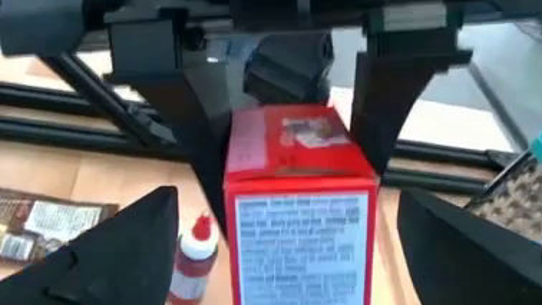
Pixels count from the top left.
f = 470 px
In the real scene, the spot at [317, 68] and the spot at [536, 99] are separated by 106.3 inches, point to point.
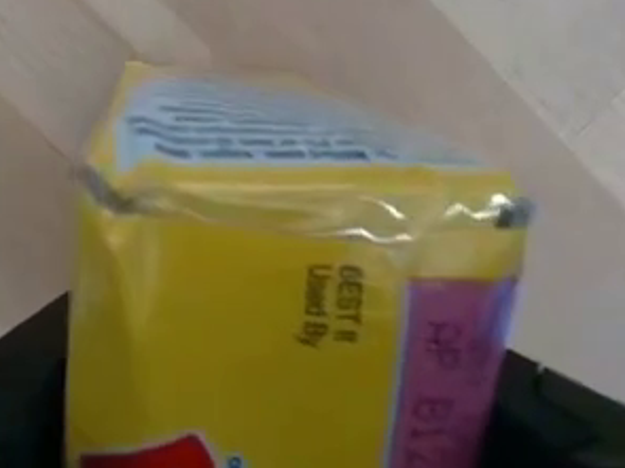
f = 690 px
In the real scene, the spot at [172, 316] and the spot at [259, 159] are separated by 0.6 inches, point to point.
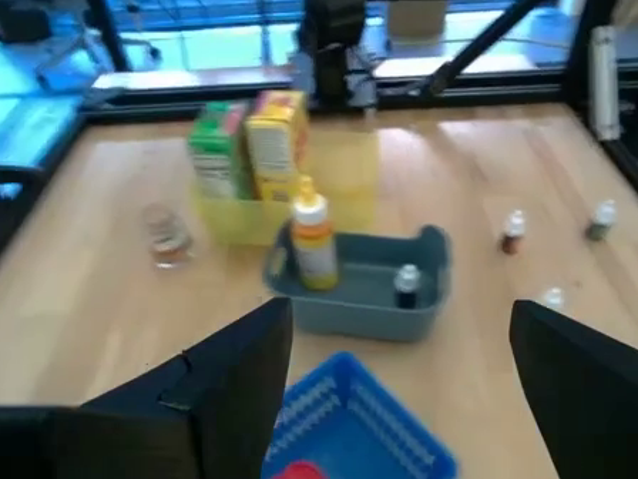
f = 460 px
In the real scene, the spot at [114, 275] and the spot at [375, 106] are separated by 16.1 inches, point to point.
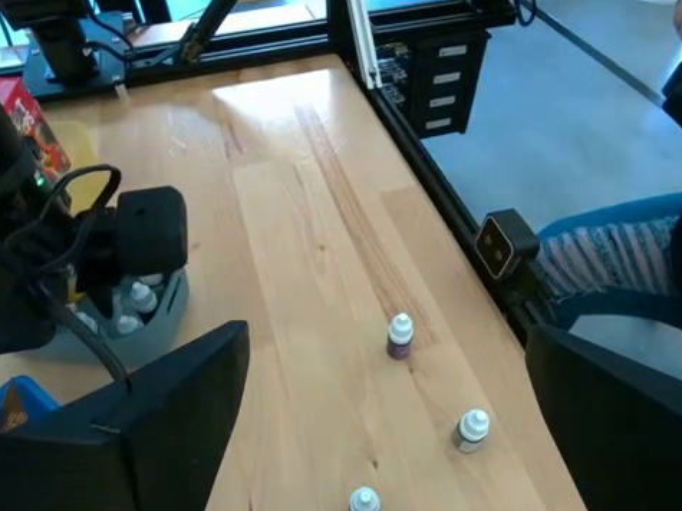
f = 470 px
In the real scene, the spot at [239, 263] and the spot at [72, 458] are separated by 15.2 inches, point to point.
